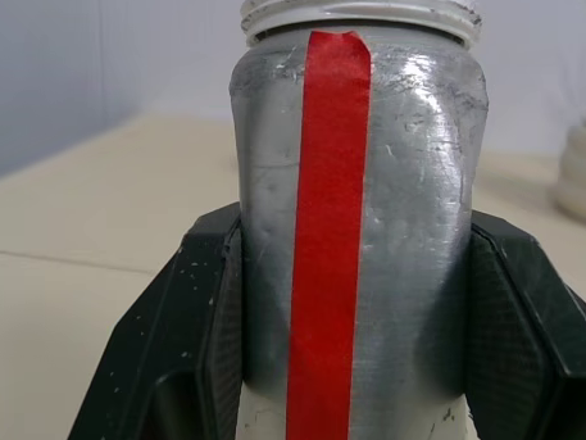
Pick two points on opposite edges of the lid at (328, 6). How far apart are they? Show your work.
Real size ≈ 3.9 cm
Edge pixels: (243, 5), (476, 8)
Size in the image = √((476 − 243)² + (8 − 5)²) = 233 px
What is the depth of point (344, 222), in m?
0.073
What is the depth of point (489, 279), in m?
0.073
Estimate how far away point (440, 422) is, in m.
0.080
